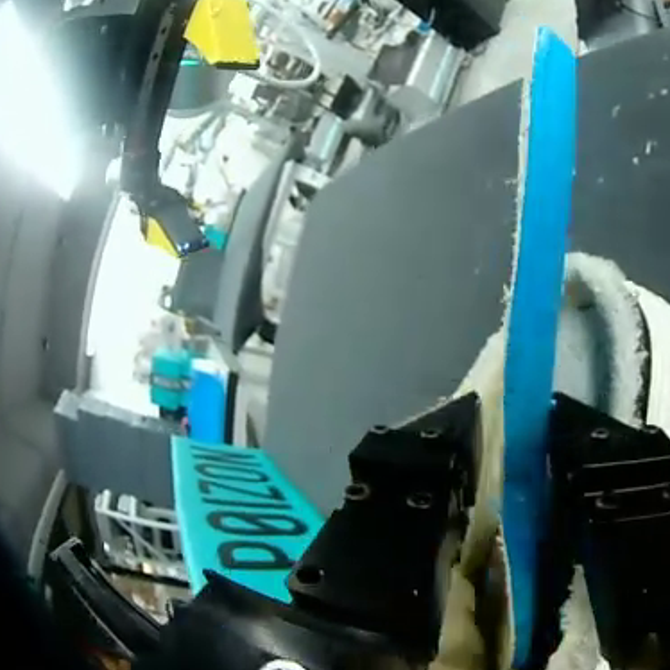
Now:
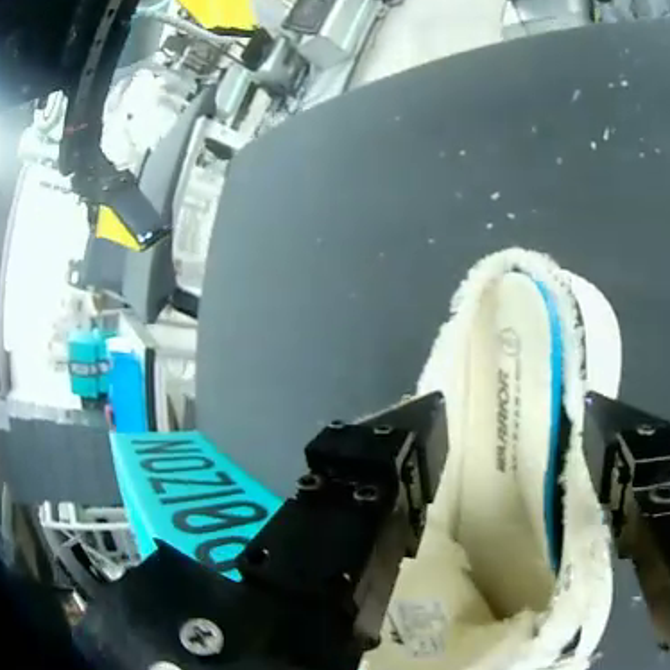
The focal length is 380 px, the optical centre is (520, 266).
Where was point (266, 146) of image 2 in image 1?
[342, 181]
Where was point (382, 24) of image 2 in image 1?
[467, 72]
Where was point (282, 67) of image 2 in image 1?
[373, 116]
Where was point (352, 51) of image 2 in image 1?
[439, 99]
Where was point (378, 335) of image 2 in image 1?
[431, 359]
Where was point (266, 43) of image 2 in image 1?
[354, 93]
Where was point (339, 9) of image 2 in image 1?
[422, 59]
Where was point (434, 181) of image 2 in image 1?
[489, 207]
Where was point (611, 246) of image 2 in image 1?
[659, 260]
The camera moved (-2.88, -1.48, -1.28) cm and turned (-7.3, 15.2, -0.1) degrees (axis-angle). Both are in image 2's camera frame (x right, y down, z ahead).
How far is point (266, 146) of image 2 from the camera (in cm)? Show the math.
Same point in image 1: (342, 181)
Lens distortion: too large to triangulate
Depth by eye ≈ 38.6 cm
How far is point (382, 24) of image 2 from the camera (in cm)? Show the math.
Same point in image 1: (467, 72)
Lens distortion: too large to triangulate
Depth by eye ≈ 163.1 cm
